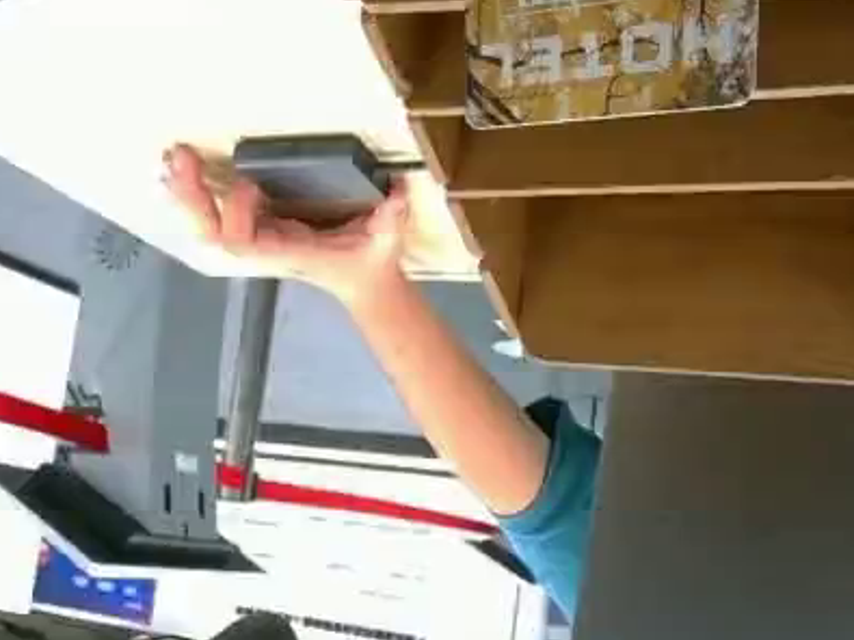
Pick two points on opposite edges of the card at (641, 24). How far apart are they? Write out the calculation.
Real span ≈ 5.4 cm
Edges: (465, 24), (757, 24)
Apparent span = 757 - 465 = 292 px
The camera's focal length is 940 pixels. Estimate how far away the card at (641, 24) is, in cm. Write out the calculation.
Depth = focal length * real span / apparent span = 940 * 5.4 / 292 = 17.4 cm
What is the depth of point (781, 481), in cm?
31.2
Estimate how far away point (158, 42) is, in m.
0.39
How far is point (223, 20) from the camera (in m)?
0.37
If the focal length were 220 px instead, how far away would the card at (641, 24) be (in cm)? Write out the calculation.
Depth = focal length * real span / apparent span = 220 * 5.4 / 292 = 4.1 cm
